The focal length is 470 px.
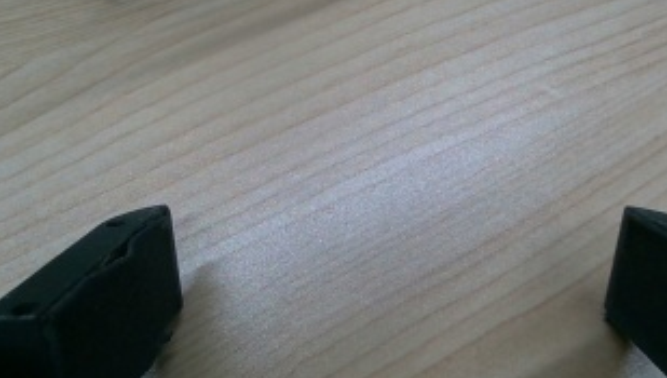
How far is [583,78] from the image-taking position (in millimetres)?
127

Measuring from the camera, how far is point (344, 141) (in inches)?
4.68

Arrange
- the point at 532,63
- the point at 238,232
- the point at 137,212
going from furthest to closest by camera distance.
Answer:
the point at 532,63
the point at 238,232
the point at 137,212

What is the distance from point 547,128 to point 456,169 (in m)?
0.028

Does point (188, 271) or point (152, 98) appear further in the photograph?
point (152, 98)

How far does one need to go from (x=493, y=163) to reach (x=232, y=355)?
0.075 meters

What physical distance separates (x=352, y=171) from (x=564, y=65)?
0.069 meters

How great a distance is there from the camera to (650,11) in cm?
13.9

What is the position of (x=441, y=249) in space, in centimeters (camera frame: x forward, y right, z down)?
(10.5, 2.4, 1.4)

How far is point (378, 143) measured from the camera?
118mm

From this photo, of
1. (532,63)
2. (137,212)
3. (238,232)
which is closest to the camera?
(137,212)

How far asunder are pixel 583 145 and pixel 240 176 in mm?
86

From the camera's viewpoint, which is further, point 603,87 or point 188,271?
point 603,87

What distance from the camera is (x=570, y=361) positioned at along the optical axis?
0.305 ft

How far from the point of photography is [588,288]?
0.328 feet

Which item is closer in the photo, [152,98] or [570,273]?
[570,273]

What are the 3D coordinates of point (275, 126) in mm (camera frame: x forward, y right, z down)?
(121, -15, -16)

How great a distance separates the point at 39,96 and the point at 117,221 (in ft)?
0.229

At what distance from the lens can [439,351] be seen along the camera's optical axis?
0.094m

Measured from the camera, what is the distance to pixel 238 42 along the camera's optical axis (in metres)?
0.135

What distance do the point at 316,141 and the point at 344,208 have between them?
2.0 cm

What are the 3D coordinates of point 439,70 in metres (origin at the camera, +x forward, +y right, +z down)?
(0.129, 0.029, -0.033)

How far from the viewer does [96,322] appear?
0.065 m
